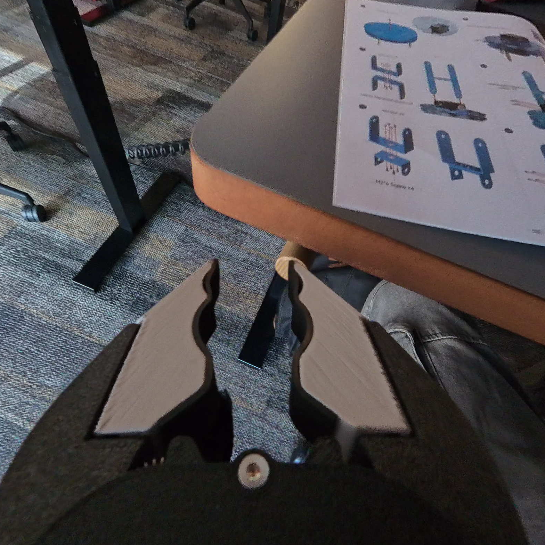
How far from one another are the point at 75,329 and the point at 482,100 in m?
0.992

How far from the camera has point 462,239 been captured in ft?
0.492

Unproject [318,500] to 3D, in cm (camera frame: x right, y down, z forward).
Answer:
(0.8, 3.9, 4.6)

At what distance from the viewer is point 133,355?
7.7 centimetres

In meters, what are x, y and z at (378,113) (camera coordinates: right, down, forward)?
(0.069, -0.103, 0.196)

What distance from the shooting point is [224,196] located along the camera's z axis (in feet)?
0.517

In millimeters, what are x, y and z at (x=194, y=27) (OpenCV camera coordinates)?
(-503, -1536, 1855)

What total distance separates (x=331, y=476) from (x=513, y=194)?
19.0 cm

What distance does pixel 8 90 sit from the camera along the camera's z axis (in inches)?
50.59

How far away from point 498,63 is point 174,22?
7.461ft

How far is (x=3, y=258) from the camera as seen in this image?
0.873 m

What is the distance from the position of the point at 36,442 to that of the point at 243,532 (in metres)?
0.048

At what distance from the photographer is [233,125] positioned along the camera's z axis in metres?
0.168

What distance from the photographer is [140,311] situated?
866 millimetres

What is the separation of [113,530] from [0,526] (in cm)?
2.2

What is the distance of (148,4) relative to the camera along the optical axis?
191.4 centimetres

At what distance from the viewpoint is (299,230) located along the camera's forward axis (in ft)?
0.517
